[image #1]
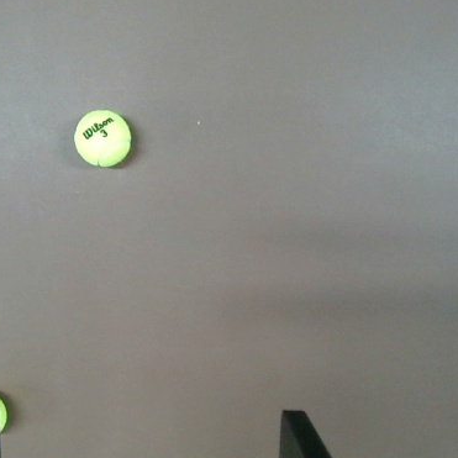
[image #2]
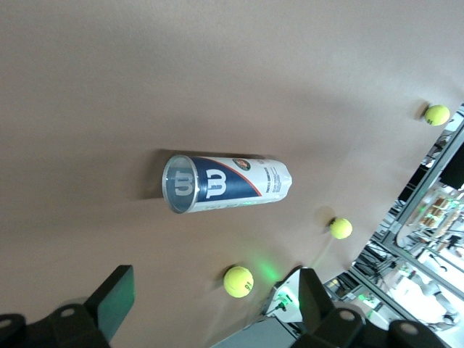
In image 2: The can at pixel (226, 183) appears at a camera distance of 37cm.
